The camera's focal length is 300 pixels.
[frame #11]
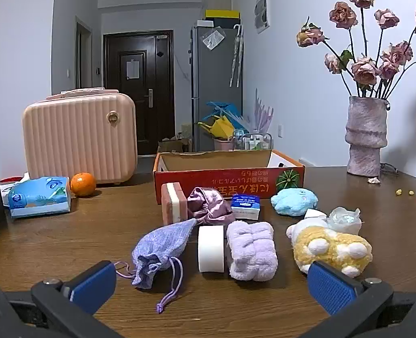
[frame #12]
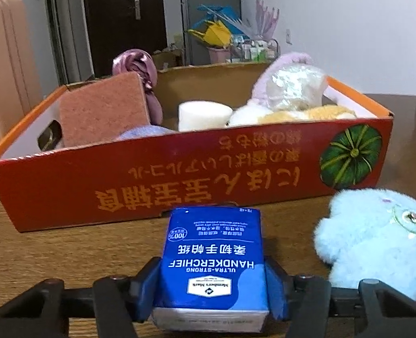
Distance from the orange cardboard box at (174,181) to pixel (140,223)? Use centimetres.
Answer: 4.5
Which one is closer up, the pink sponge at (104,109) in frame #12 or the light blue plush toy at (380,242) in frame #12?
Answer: light blue plush toy
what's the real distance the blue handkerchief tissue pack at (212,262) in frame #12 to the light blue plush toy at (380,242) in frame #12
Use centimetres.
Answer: 9.5
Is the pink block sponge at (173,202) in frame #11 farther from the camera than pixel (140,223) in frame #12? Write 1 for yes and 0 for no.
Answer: 1
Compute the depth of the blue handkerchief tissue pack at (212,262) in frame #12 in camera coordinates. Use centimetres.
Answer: 13.9
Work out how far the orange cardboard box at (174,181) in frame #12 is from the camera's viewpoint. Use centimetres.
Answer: 21.3
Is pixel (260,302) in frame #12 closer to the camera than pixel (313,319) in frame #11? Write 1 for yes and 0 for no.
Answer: 1
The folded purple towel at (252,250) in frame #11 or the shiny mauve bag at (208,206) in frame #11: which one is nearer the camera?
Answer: folded purple towel
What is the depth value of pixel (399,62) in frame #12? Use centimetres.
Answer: 77.6
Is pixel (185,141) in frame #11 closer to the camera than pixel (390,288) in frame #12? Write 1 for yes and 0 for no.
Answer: 0
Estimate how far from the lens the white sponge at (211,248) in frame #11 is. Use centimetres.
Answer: 35.1
